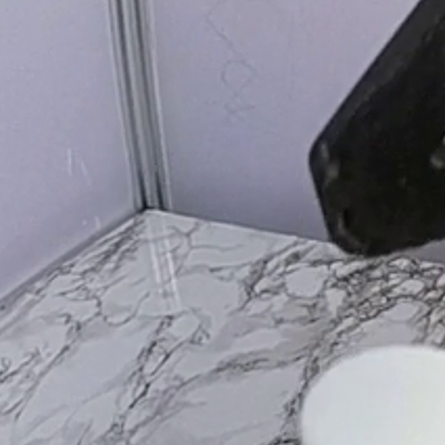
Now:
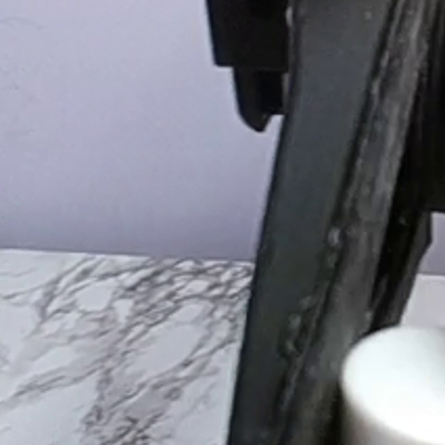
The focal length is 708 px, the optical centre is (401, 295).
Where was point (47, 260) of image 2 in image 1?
[255, 238]
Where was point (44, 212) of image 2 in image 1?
[257, 189]
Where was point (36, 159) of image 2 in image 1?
[255, 137]
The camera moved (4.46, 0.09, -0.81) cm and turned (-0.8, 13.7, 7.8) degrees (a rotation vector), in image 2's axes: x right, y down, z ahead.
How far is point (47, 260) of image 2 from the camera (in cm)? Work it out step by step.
Match in image 1: (255, 238)
Lens distortion: too large to triangulate
Estimated depth ≈ 67.6 cm
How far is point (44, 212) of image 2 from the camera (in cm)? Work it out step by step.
Match in image 1: (257, 189)
Lens distortion: too large to triangulate
Estimated depth ≈ 73.5 cm
